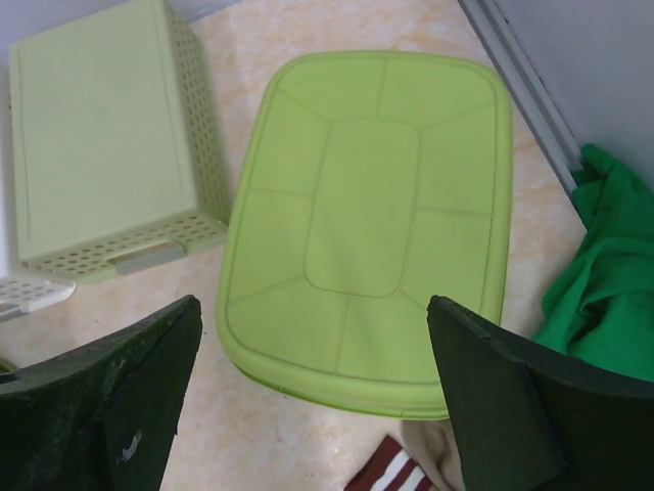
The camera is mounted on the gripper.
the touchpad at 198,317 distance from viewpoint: Not in frame
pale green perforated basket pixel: 103,153
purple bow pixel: Not found
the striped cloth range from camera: 14.4 inches
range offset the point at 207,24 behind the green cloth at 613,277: 7.2 inches
